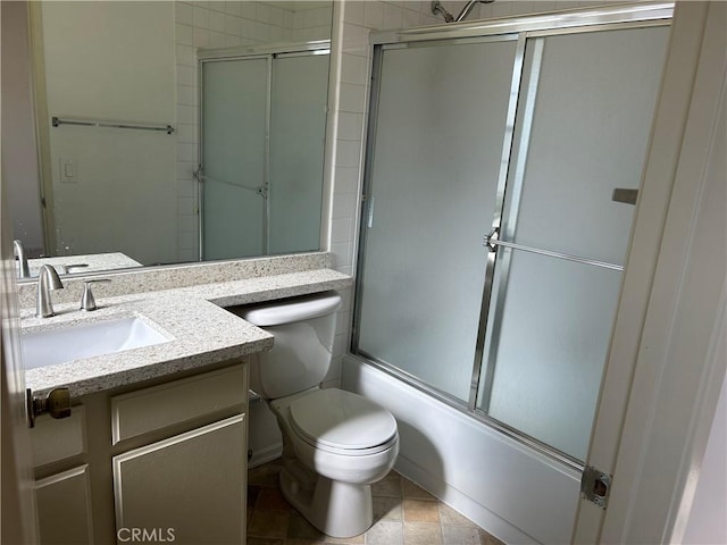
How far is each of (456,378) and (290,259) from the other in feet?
2.62

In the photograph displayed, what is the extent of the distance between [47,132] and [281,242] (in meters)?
0.91

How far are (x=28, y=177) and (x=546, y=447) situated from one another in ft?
5.91

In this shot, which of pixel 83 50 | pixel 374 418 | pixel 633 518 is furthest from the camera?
pixel 374 418

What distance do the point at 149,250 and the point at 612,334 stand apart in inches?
62.2

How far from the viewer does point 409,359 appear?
231 centimetres

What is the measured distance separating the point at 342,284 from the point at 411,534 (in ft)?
3.11

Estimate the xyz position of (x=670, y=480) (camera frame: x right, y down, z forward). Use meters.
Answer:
(0.35, 0.24, 0.62)

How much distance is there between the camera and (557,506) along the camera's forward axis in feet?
5.80

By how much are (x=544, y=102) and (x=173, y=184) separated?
4.16 ft

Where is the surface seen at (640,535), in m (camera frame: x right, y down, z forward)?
(0.33, 0.31, 0.65)

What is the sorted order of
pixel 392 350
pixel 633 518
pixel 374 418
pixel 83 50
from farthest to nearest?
pixel 392 350 > pixel 374 418 > pixel 83 50 > pixel 633 518

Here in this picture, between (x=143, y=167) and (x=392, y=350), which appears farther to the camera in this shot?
(x=392, y=350)

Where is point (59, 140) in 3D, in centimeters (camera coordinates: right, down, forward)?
(-89, -39, 160)

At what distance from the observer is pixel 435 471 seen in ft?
7.11

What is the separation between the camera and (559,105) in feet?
5.57

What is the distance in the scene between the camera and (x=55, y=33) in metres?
1.56

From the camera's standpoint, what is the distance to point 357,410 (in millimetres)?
2004

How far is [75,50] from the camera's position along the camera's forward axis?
1598 millimetres

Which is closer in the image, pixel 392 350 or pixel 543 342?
pixel 543 342

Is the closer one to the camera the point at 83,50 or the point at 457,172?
the point at 83,50

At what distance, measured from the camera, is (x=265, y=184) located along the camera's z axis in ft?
7.36

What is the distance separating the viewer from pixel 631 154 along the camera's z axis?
156cm
